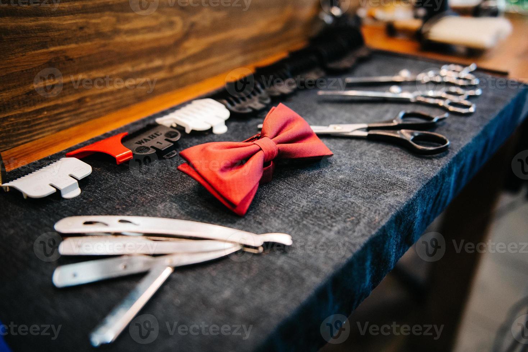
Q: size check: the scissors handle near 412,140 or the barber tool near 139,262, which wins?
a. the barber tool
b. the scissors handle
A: a.
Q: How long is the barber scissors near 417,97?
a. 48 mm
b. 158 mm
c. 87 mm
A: b.
